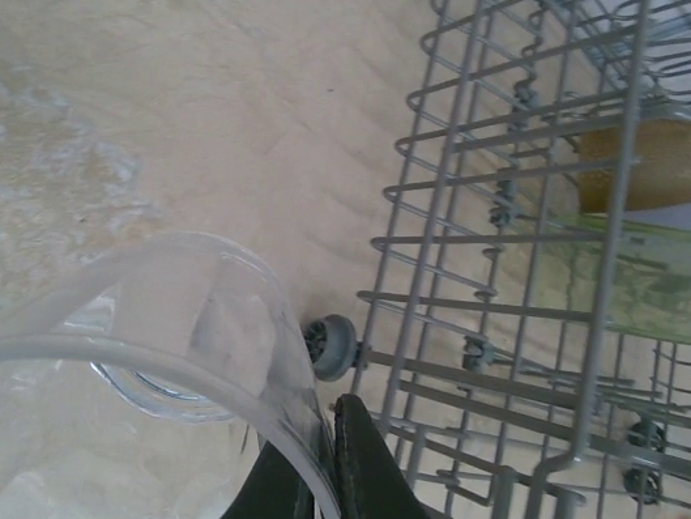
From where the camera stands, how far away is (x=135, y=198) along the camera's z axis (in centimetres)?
22.7

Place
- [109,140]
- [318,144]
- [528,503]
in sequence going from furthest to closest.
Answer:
[318,144], [109,140], [528,503]

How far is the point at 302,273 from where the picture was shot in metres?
0.288

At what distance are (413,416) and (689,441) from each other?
0.391 m

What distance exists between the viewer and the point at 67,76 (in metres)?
0.207

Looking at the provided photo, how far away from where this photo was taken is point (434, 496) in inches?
14.23

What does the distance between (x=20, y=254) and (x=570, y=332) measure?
1.507ft

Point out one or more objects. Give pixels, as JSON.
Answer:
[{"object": "clear cup", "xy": [203, 323]}]

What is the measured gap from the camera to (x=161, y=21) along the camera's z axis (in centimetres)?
23.4

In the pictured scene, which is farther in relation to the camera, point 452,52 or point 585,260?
point 585,260

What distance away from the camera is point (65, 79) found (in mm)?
206

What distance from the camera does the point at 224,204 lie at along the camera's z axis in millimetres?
256

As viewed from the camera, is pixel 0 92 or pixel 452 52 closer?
pixel 0 92

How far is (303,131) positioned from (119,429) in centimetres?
20.0

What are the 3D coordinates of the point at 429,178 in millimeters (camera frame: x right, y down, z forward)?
(57, -56, 356)

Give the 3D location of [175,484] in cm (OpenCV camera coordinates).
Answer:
(-4.7, 6.2, 14.0)

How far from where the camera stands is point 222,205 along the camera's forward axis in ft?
0.838

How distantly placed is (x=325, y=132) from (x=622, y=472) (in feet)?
1.653
